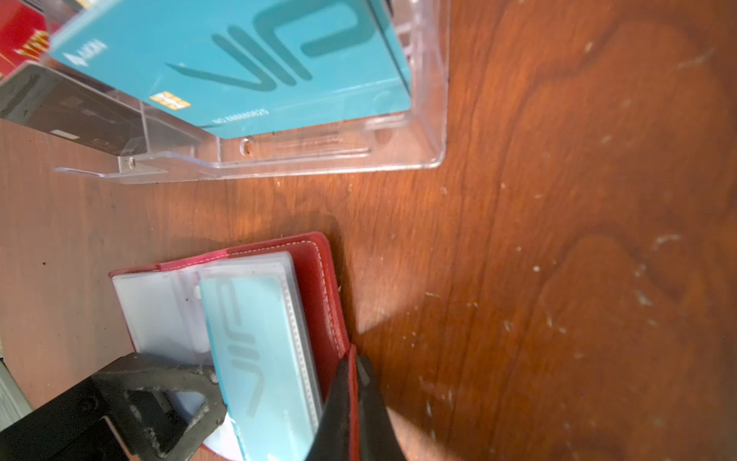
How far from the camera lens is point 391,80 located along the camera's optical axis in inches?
2.64

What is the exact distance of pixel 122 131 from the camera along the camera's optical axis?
0.405 feet

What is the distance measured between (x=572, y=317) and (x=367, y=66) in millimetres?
79

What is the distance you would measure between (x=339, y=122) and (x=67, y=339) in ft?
1.129

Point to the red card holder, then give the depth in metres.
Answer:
(319, 279), 0.091 metres

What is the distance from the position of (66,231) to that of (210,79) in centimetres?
26.4

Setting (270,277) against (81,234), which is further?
(81,234)

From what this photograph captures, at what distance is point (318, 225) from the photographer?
0.101 m

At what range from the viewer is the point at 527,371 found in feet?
0.237

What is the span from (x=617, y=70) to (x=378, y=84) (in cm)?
5.4

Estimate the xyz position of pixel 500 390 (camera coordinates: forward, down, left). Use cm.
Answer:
(7.6, 4.6, -4.3)

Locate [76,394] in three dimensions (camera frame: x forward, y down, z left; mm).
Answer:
(127, 78, 136)

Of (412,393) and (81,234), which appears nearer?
(412,393)

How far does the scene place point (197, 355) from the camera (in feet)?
0.395

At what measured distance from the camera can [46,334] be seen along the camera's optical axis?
0.281 meters

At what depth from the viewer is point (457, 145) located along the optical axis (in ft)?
0.247

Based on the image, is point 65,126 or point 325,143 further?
point 65,126

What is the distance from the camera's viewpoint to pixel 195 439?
0.124 m
